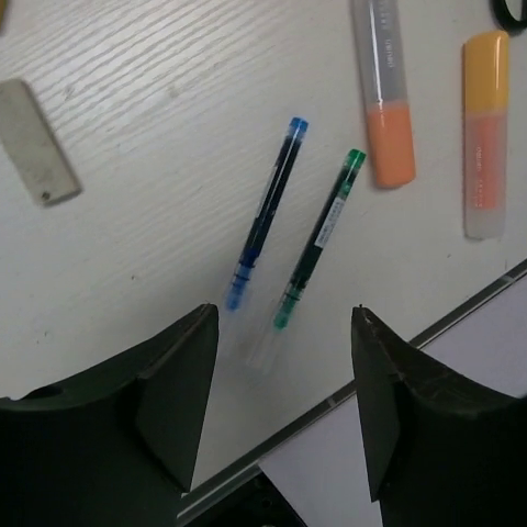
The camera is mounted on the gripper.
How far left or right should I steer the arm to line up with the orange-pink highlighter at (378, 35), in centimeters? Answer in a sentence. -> Measured left/right from the fingertips, the orange-pink highlighter at (378, 35) sits 4.6cm right.
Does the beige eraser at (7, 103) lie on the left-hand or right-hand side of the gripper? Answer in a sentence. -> The beige eraser at (7, 103) is positioned to the gripper's left.
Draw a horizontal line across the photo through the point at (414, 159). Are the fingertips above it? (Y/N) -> N.
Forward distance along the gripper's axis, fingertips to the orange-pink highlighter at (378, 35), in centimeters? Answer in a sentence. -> Counting only the direction the gripper points, the orange-pink highlighter at (378, 35) is ahead of the jaw tips by 15.6cm.
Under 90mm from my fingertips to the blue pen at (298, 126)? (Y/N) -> N
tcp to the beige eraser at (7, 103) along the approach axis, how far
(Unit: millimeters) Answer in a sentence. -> Looking down the gripper's axis, the fingertips are behind the beige eraser at (7, 103) by 96mm.
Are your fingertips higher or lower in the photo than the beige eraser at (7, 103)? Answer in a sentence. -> The fingertips are lower in the photo.
